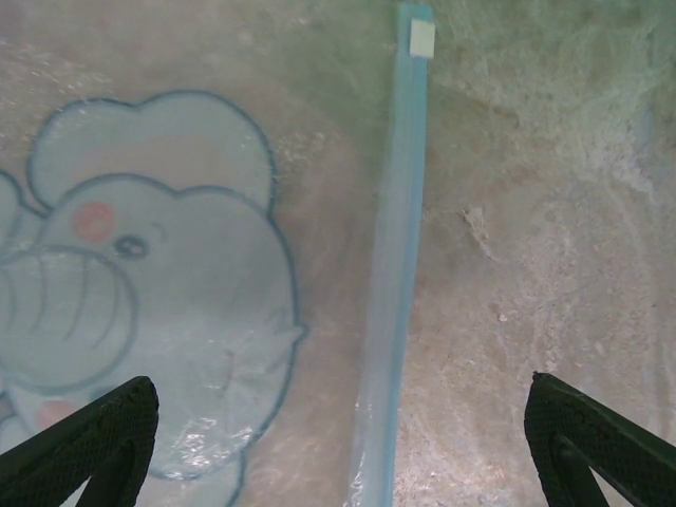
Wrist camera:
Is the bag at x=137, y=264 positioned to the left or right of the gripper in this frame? left
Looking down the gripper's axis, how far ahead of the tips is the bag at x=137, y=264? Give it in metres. 0.067
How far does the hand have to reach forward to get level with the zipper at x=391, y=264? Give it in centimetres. 7.7
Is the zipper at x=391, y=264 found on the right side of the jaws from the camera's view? yes
